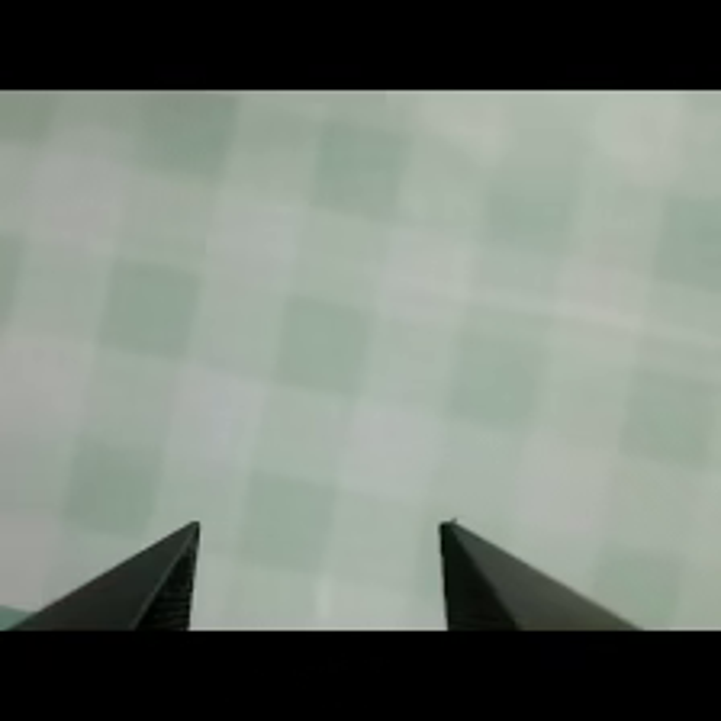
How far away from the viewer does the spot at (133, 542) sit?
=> About 13.1 inches from the camera.
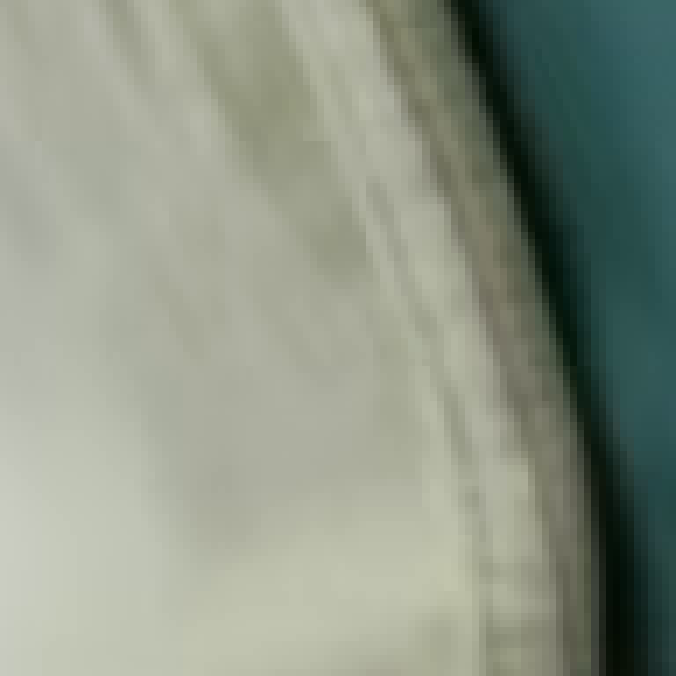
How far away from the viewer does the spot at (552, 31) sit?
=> About 4.7 inches from the camera.
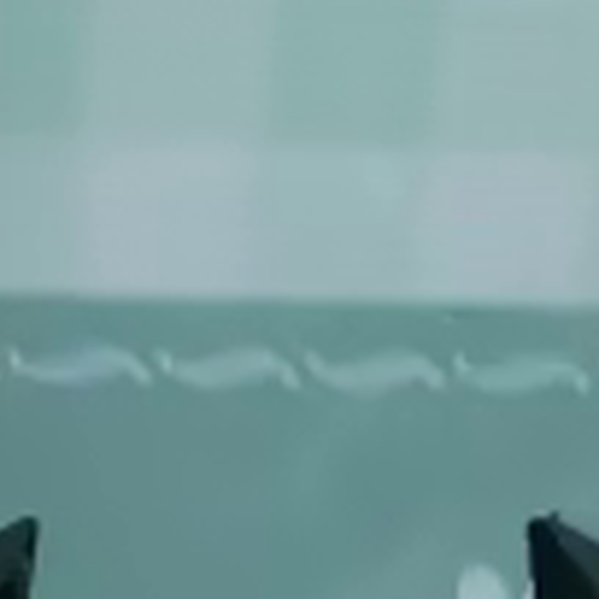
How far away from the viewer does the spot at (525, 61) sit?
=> About 12.6 inches from the camera.
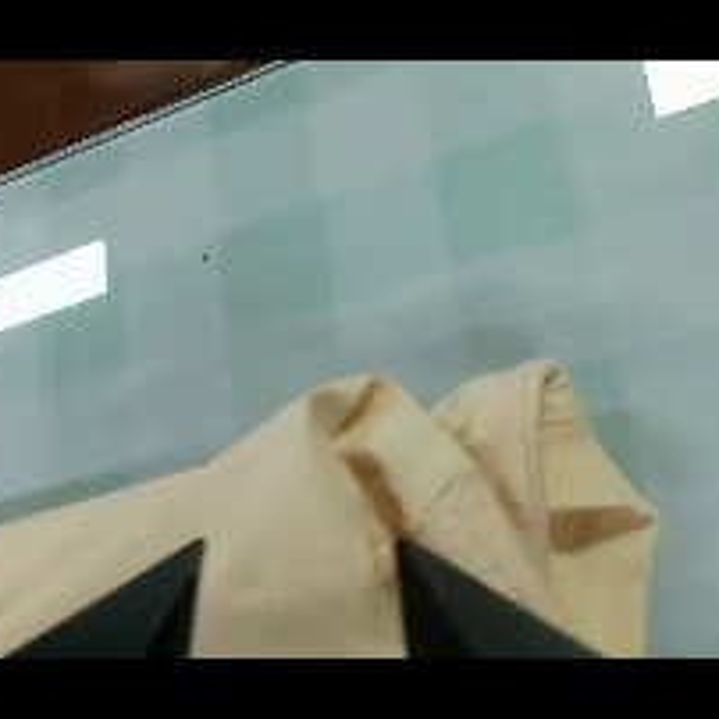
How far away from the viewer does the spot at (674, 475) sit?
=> About 8.7 inches from the camera.
